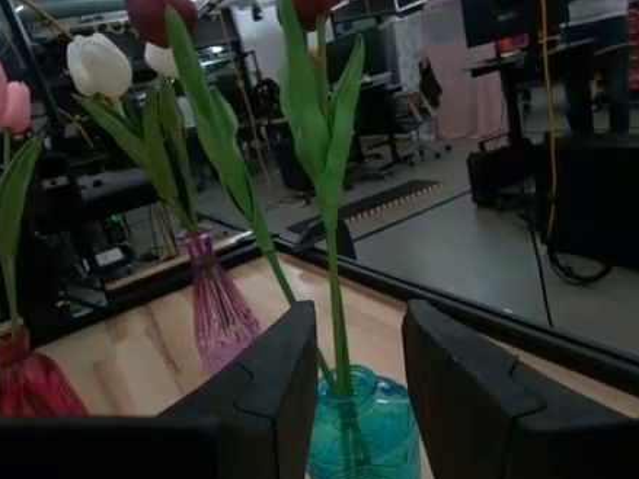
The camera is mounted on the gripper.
the spot at column 504, row 258 camera distance ... 2.46 meters
the spot at column 69, row 358 camera range ... 0.59 meters
the spot at column 69, row 358 to the spot at column 456, row 389 dist ... 0.63 meters
nearer of the spot at column 580, row 280 and the spot at column 399, row 230 ... the spot at column 580, row 280
camera proximity the spot at column 456, row 389 vs the spot at column 153, row 140 ... the spot at column 456, row 389
